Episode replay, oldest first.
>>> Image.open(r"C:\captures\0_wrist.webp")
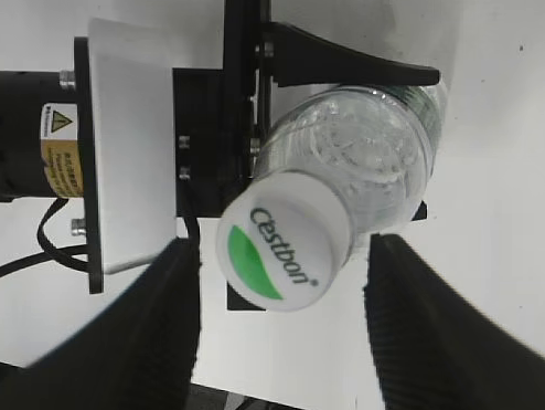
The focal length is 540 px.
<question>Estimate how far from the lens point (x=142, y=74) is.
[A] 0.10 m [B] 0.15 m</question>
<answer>[B]</answer>
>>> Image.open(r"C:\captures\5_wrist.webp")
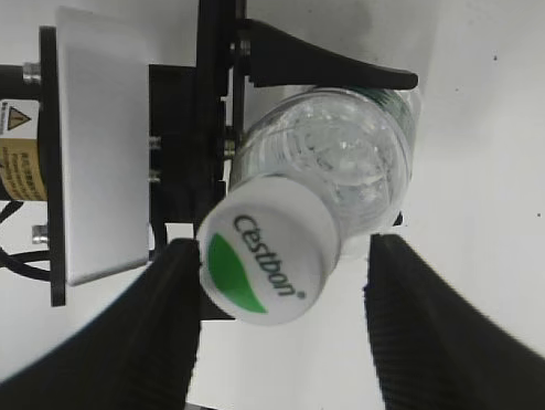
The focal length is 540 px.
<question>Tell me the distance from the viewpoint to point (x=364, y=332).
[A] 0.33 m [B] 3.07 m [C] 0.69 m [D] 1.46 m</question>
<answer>[A]</answer>
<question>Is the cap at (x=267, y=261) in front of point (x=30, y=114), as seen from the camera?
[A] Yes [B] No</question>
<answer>[A]</answer>
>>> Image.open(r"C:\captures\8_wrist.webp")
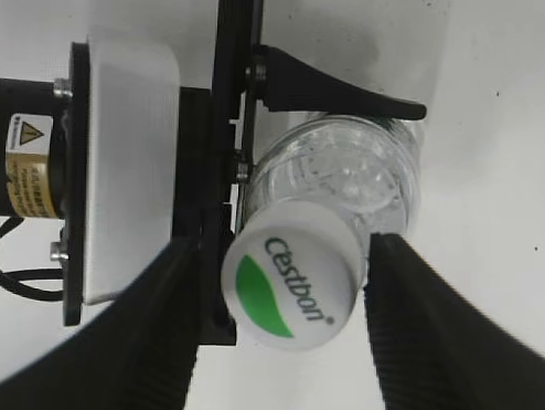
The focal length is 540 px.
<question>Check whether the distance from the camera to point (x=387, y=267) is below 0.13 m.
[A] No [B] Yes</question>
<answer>[B]</answer>
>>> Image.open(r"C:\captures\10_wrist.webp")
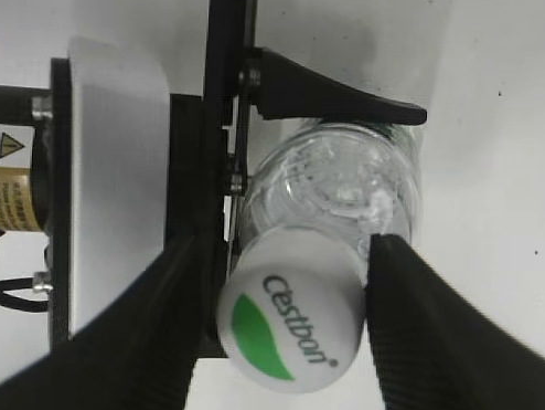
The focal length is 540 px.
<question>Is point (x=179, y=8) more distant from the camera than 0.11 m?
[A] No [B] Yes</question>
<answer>[B]</answer>
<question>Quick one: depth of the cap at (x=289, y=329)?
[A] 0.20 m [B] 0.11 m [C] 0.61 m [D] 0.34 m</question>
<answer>[B]</answer>
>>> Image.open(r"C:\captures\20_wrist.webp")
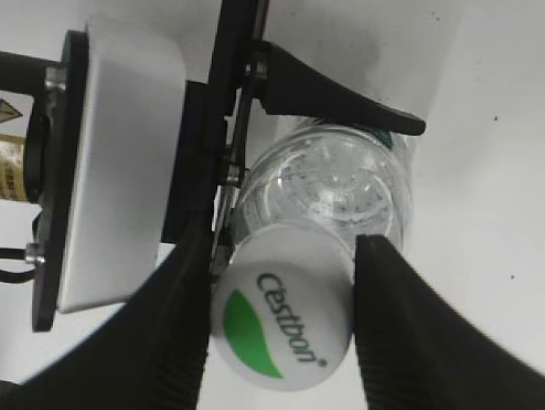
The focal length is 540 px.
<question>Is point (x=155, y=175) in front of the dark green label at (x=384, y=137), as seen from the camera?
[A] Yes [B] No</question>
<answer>[A]</answer>
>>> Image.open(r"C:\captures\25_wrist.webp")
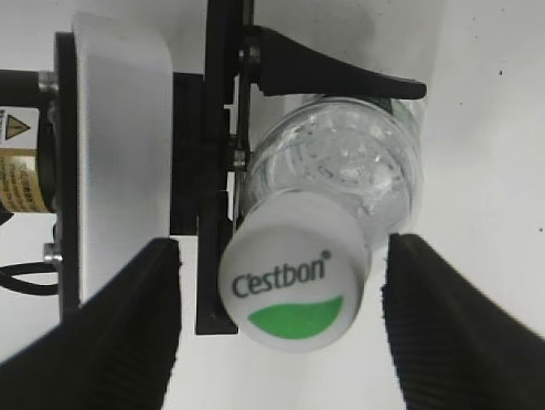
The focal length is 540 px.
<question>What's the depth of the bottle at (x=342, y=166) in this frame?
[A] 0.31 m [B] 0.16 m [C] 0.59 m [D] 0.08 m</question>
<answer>[B]</answer>
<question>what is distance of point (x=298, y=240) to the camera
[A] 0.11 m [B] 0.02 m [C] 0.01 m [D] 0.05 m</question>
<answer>[A]</answer>
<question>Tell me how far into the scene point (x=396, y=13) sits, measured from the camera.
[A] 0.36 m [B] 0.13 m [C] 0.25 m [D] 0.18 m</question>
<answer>[C]</answer>
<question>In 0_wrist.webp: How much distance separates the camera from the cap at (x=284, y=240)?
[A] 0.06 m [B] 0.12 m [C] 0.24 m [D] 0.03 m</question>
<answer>[B]</answer>
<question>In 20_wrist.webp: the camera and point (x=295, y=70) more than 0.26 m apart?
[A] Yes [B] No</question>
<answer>[B]</answer>
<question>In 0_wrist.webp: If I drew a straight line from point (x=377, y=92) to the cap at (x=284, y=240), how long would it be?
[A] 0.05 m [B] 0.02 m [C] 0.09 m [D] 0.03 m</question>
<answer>[C]</answer>
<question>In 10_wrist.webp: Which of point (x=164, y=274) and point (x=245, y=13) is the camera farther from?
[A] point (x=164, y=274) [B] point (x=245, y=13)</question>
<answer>[B]</answer>
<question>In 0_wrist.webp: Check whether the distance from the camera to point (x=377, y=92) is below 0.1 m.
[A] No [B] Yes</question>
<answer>[A]</answer>
